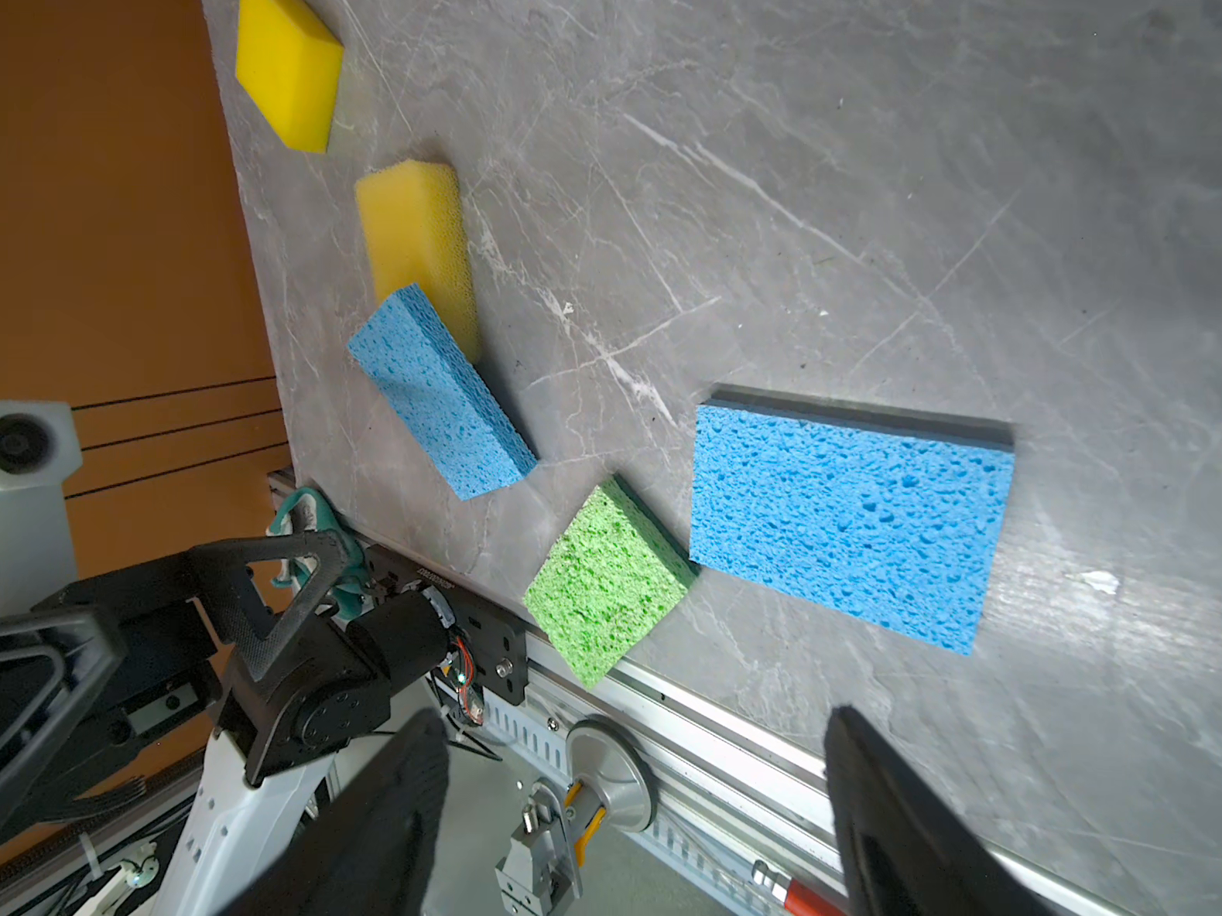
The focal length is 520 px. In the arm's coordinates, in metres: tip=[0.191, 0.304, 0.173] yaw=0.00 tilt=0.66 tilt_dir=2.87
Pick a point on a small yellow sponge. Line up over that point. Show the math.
Small yellow sponge: at (287, 70)
Spot straight below the gripper: (846, 482)
Gap right in the image ≈ -0.370 m
Gap up in the image ≈ 0.191 m
Image right, in the arm's axes = (cos(yaw), sin(yaw)) = (cos(0.00), sin(0.00)) = (1.000, 0.000)
Image up, in the arm's axes = (-sin(yaw), cos(yaw)) = (0.000, 1.000)
Move = gap right × image right + gap up × image up = -0.370 × (1.000, 0.000) + 0.191 × (0.000, 1.000) = (-0.370, 0.191) m
Target = tip + move = (0.191, 0.304) + (-0.370, 0.191) = (-0.179, 0.495) m
Length of the move = √((-0.370)² + 0.191²) = 0.416 m
Already lined up (within 0.02 m)? 0.416 ≥ 0.02, so no
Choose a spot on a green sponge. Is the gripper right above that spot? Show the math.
Green sponge: at (613, 579)
Spot straight below the gripper: (846, 482)
Gap right in the image ≈ -0.112 m
Gap up in the image ≈ -0.077 m
Image right, in the arm's axes = (cos(yaw), sin(yaw)) = (cos(0.00), sin(0.00)) = (1.000, 0.000)
Image up, in the arm's axes = (-sin(yaw), cos(yaw)) = (0.000, 1.000)
Move = gap right × image right + gap up × image up = -0.112 × (1.000, 0.000) + (-0.077) × (0.000, 1.000) = (-0.112, -0.077) m
Target = tip + move = (0.191, 0.304) + (-0.112, -0.077) = (0.079, 0.227) m
Length of the move = √((-0.112)² + (-0.077)²) = 0.136 m
Lined up (within 0.02 m)? 0.136 ≥ 0.02, so no
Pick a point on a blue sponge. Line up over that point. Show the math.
Blue sponge: at (401, 346)
Spot straight below the gripper: (846, 482)
Gap right in the image ≈ -0.242 m
Gap up in the image ≈ 0.034 m
Image right, in the arm's axes = (cos(yaw), sin(yaw)) = (cos(0.00), sin(0.00)) = (1.000, 0.000)
Image up, in the arm's axes = (-sin(yaw), cos(yaw)) = (0.000, 1.000)
Move = gap right × image right + gap up × image up = -0.242 × (1.000, 0.000) + 0.034 × (0.000, 1.000) = (-0.242, 0.034) m
Target = tip + move = (0.191, 0.304) + (-0.242, 0.034) = (-0.051, 0.338) m
Length of the move = √((-0.242)² + 0.034²) = 0.244 m
Already lined up (within 0.02 m)? 0.244 ≥ 0.02, so no
